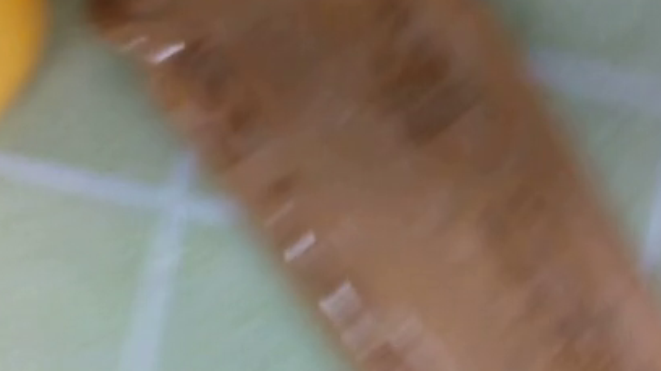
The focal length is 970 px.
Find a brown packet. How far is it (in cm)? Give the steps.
Position in the image: (331, 65)
Opposite edges: (311, 303), (558, 133)
Size in the image = √((558 - 311)² + (303 - 133)²) = 300 px
True size ≈ 5.8 cm
Distance = focal length × true size / size in the image = 970 × 5.8 / 300 = 18.8 cm
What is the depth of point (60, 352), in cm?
17.6
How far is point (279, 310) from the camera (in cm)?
18.4
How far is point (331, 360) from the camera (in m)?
0.187
